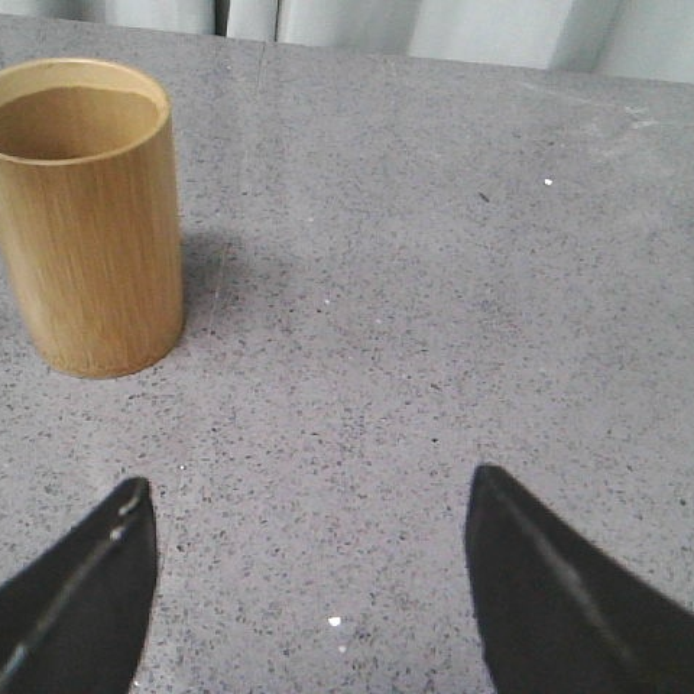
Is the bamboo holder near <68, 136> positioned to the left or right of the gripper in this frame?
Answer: Left
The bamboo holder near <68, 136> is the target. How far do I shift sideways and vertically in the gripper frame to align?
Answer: 11.5 centimetres left, then 3.9 centimetres up
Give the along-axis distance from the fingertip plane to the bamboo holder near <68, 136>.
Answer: Approx. 24.0 centimetres
